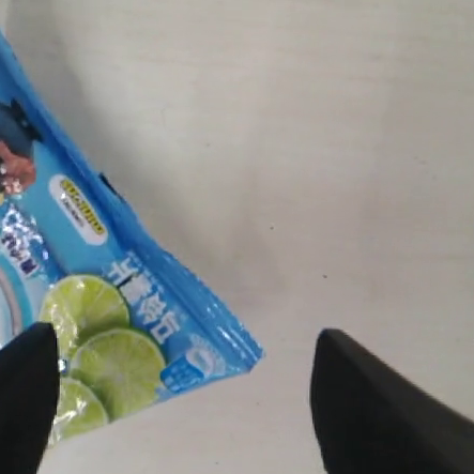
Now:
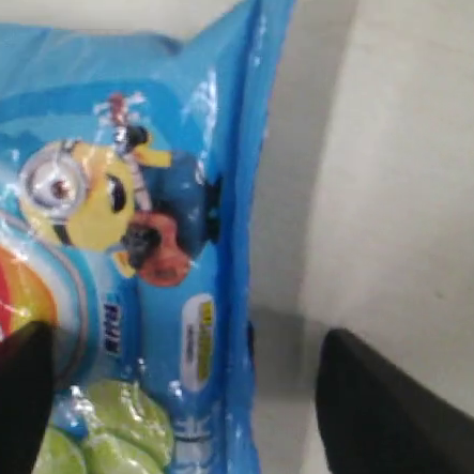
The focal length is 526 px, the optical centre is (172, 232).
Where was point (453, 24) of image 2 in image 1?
[88, 39]
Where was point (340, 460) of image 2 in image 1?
on the gripper
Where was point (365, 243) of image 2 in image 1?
hidden
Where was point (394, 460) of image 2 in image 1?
on the gripper
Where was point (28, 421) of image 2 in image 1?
on the gripper
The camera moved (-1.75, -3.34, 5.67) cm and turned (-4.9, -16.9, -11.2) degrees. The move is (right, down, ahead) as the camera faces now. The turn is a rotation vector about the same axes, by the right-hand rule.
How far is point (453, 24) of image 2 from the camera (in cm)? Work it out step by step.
In image 1: (88, 39)
Lens distortion: small
Corrected for the turn = (88, 39) rotated by (4.9, 16.9, 11.2) degrees = (289, -13)
Disparity in x = 289 − 453 = -164 px
Pixels from centre = 289 − 172 = 117 px
Depth = (focal length × move right − pixels from centre × move ahead) ÷ disparity = (526 × (-1.75) − 117 × 5.67) ÷ (-164) = (-920.5 − 663.39) ÷ (-164) = -1583.89 ÷ (-164) = 9.7 cm
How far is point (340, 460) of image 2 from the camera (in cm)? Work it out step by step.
In image 1: it moves with the camera, so can't triangulate
Depth ≈ 7.3 cm
